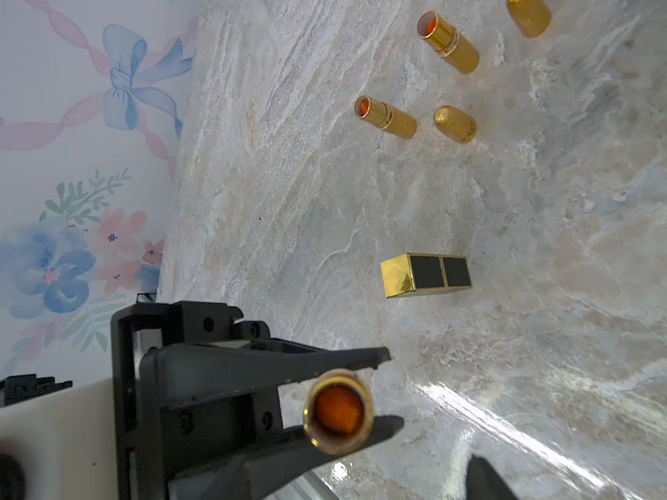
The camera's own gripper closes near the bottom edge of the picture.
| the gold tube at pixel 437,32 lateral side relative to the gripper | Right |
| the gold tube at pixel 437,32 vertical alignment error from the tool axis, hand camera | Up by 9 cm |
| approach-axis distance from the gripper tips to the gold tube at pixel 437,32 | 23 cm |
